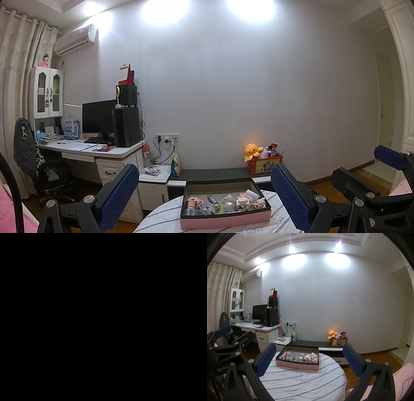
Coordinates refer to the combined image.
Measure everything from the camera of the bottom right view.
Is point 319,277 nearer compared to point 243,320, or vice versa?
point 319,277

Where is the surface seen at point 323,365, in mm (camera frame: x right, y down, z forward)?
(98, 291, 463)

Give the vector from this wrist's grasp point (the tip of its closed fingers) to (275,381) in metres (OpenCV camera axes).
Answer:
(-0.174, 0.273, 0.166)

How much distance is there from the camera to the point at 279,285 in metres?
1.63

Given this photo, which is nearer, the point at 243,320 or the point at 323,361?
the point at 323,361

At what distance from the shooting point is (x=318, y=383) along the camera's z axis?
0.31 m

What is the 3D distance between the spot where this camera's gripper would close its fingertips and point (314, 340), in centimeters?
158.5

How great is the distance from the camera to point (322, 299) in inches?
60.42

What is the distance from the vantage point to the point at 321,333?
1.63m

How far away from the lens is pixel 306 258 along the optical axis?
145.9 centimetres

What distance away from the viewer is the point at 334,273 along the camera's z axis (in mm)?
1428

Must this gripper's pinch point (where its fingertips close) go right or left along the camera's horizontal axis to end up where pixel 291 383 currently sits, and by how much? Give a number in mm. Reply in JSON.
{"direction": "left", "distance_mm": 88}

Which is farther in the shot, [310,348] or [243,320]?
[243,320]

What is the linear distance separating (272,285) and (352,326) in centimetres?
206.4

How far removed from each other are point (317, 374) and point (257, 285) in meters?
2.40

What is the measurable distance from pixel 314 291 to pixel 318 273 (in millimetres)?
453

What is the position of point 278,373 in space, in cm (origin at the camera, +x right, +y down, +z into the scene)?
(-17.3, 29.9, 36.7)

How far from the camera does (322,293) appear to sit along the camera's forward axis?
4.991 ft

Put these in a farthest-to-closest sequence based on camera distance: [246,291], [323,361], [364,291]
1. [246,291]
2. [364,291]
3. [323,361]

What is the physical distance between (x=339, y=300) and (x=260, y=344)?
5.809 ft

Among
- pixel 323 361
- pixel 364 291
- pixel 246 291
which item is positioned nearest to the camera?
pixel 323 361

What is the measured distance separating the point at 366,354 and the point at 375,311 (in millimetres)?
1091

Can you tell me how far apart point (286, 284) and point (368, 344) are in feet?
7.88

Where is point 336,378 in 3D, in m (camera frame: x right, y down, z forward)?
(0.152, 0.310, 0.334)

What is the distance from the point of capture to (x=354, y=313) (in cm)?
147.1

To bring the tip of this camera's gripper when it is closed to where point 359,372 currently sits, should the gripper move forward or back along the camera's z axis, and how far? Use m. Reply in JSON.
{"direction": "back", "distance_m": 0.068}

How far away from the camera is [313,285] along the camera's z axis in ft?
5.01
